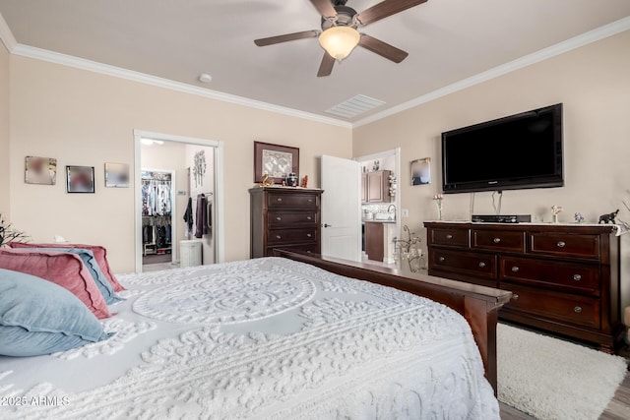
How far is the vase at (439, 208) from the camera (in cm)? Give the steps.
Edge pixels: (439, 199), (441, 220)
Real size ≈ 27.6 cm
Size in the image = sqrt((441 - 439)^2 + (220 - 199)^2) = 21 px
Focal length ≈ 300 px
Depth = focal length * real size / size in the image = 300 * 27.6 / 21 = 394.3 cm
